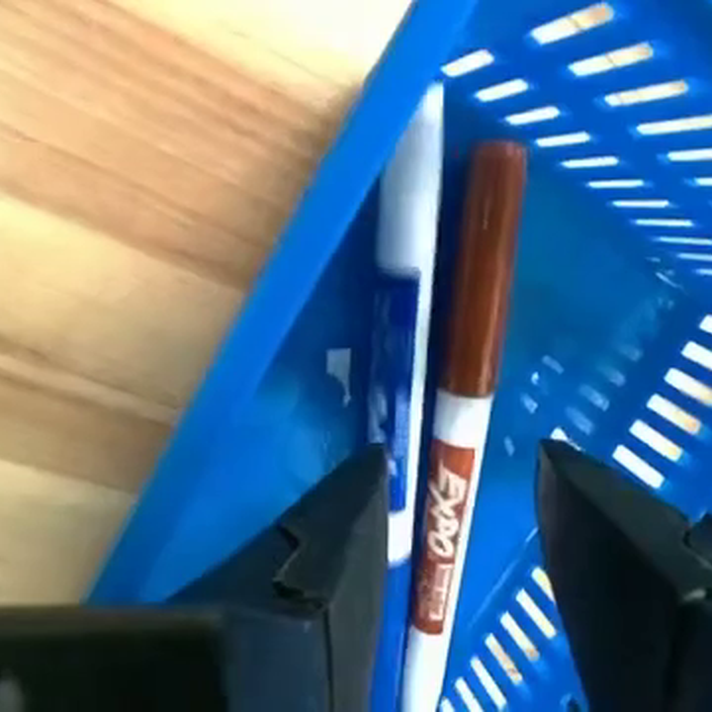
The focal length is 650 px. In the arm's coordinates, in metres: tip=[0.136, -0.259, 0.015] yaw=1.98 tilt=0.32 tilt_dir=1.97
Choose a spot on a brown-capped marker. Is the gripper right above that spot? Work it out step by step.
Brown-capped marker: at (459, 493)
Spot straight below the gripper: (443, 435)
Error right in the picture ≈ 0.004 m
Error up in the picture ≈ -0.013 m
Picture right, in the arm's axes = (cos(yaw), sin(yaw)) = (cos(1.98), sin(1.98)) = (-0.398, 0.917)
Picture up, in the arm's axes = (-sin(yaw), cos(yaw)) = (-0.917, -0.398)
Move = error right * picture right + error up * picture up = 0.004 * (-0.398, 0.917) + (-0.013) * (-0.917, -0.398) = (0.010, 0.009) m
Goal = tip + move = (0.136, -0.259) + (0.010, 0.009) = (0.146, -0.250) m
Distance to move = sqrt(0.010^2 + 0.009^2) = 0.013 m
Lined up (within 0.02 m)? 0.013 < 0.02, so yes
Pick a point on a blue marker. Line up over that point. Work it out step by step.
Blue marker: at (400, 376)
Spot straight below the gripper: (443, 435)
Error right in the picture ≈ -0.008 m
Error up in the picture ≈ 0.013 m
Picture right, in the arm's axes = (cos(yaw), sin(yaw)) = (cos(1.98), sin(1.98)) = (-0.398, 0.917)
Picture up, in the arm's axes = (-sin(yaw), cos(yaw)) = (-0.917, -0.398)
Move = error right * picture right + error up * picture up = -0.008 * (-0.398, 0.917) + 0.013 * (-0.917, -0.398) = (-0.009, -0.013) m
Goal = tip + move = (0.136, -0.259) + (-0.009, -0.013) = (0.127, -0.272) m
Distance to move = sqrt((-0.009)^2 + (-0.013)^2) = 0.016 m
Lined up to begin with (within 0.02 m)? 0.016 < 0.02, so yes
